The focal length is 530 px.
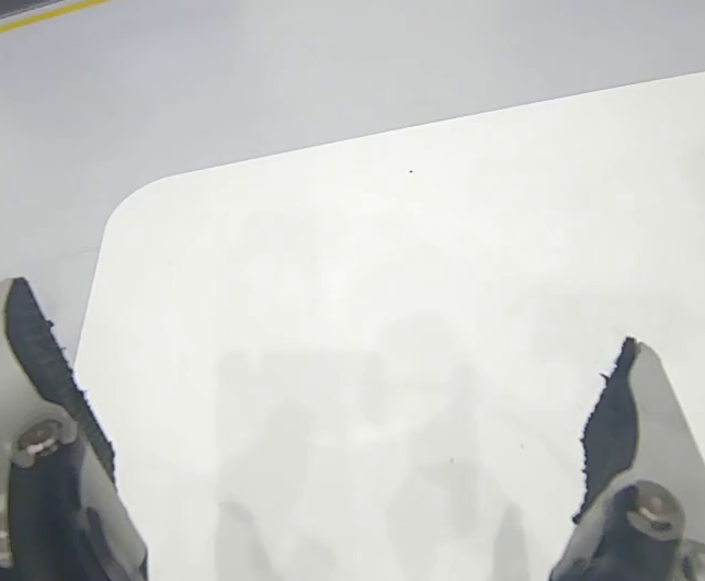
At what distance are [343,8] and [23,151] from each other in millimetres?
1353

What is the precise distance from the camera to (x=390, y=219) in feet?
1.161

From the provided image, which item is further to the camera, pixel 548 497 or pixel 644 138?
pixel 644 138

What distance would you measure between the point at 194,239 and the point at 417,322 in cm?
17.0

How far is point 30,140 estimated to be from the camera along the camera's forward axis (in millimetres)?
1871

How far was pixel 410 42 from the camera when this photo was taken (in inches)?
73.99

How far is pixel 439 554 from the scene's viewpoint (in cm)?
21.7

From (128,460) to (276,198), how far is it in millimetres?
205

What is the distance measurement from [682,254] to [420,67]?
1.627 m

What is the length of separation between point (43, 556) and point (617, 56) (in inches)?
77.02

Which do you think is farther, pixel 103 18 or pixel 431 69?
pixel 103 18

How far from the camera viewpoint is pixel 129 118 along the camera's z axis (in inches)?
72.78

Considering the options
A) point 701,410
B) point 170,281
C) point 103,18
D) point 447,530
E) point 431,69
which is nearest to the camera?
point 447,530

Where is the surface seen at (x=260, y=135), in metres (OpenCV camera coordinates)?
(-0.293, -0.493, 1.666)

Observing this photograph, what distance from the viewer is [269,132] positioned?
167.3 centimetres

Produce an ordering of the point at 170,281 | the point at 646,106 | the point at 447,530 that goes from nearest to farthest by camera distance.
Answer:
the point at 447,530 → the point at 170,281 → the point at 646,106

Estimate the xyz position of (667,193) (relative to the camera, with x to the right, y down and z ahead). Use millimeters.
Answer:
(200, -62, 341)

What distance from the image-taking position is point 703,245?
0.311m

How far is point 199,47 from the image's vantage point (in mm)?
2106

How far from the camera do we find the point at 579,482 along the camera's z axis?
23.1 centimetres

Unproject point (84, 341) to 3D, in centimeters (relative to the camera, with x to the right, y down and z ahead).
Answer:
(-16.5, 3.1, 31.1)

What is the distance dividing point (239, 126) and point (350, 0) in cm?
85.3

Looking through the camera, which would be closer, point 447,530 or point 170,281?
point 447,530
